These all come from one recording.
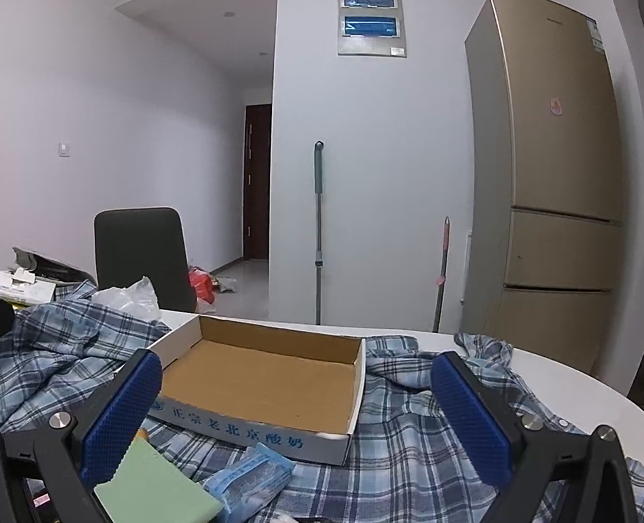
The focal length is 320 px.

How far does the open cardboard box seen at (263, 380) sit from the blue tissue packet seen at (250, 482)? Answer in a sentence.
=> The actual distance between the blue tissue packet seen at (250, 482) and the open cardboard box seen at (263, 380) is close to 0.18 meters.
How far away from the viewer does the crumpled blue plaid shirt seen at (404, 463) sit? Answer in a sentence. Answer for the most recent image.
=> Along the camera's viewing axis, the crumpled blue plaid shirt seen at (404, 463) is 0.22 meters out.
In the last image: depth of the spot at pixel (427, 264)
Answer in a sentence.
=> The depth at the spot at pixel (427, 264) is 1.42 meters.
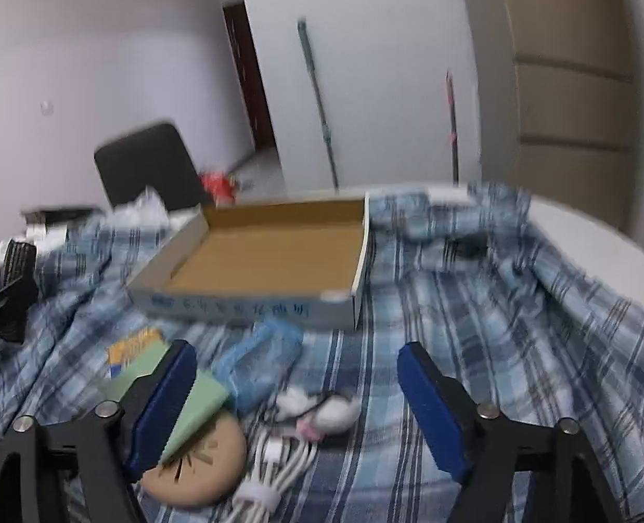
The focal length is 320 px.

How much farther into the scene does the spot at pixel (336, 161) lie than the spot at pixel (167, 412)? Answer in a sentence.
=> Compared with the spot at pixel (167, 412), the spot at pixel (336, 161) is farther from the lens by 1.36 meters.
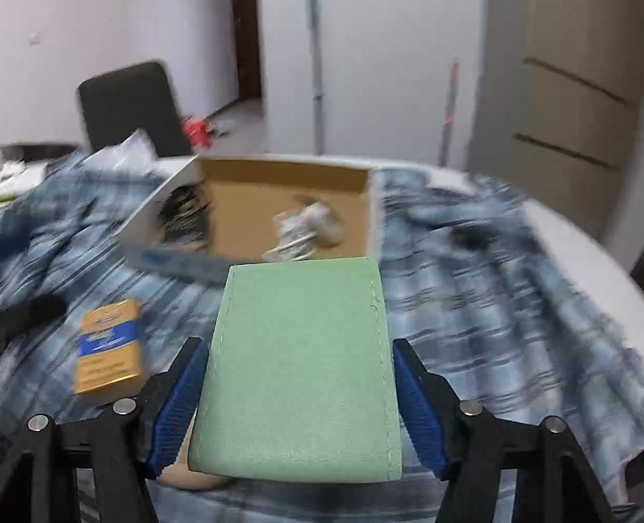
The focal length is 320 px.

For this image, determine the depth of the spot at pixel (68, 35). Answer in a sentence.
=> The camera sees the spot at pixel (68, 35) at a depth of 1.09 meters.
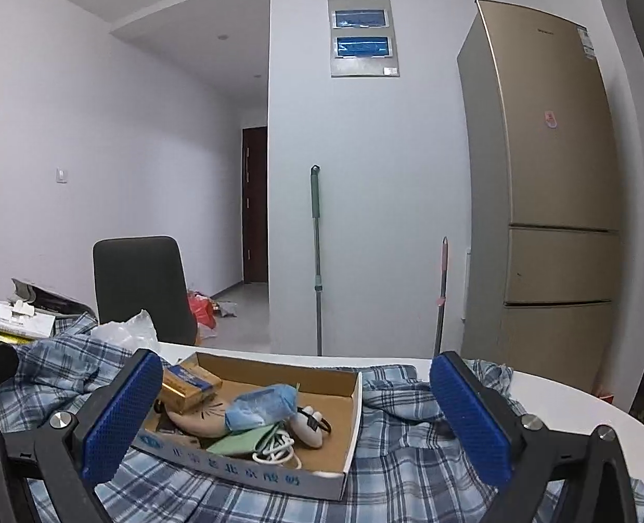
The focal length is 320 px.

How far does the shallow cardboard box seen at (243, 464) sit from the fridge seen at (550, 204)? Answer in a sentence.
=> distance from the fridge seen at (550, 204) to the shallow cardboard box seen at (243, 464) is roughly 1.06 meters
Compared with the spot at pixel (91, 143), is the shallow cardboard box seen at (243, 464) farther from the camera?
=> Nope.
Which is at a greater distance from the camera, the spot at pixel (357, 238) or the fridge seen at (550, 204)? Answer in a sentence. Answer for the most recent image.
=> Of the spot at pixel (357, 238) and the fridge seen at (550, 204), the camera is farther from the spot at pixel (357, 238).
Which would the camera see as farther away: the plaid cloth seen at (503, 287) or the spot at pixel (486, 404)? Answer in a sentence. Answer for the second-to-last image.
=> Seen from the camera, of the plaid cloth seen at (503, 287) and the spot at pixel (486, 404) the further one is the plaid cloth seen at (503, 287).
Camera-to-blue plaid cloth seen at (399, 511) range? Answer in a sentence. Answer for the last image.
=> The z-distance from the camera to the blue plaid cloth seen at (399, 511) is 0.20 meters.
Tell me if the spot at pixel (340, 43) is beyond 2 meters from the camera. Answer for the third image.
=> Nope.
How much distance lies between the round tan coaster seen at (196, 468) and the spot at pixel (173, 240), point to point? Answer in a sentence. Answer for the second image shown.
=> distance from the round tan coaster seen at (196, 468) to the spot at pixel (173, 240) is roughly 0.29 meters
